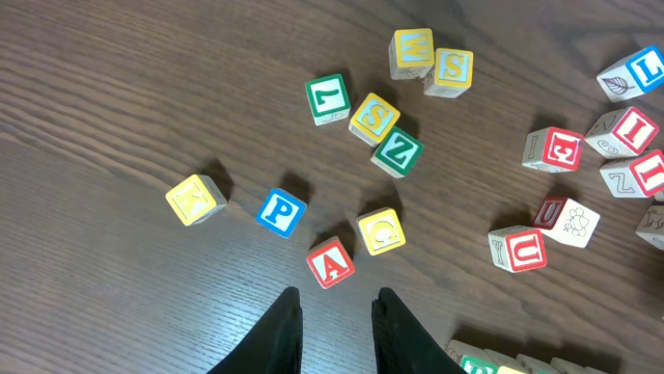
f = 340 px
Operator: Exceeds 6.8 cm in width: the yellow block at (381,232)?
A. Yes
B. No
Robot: B. No
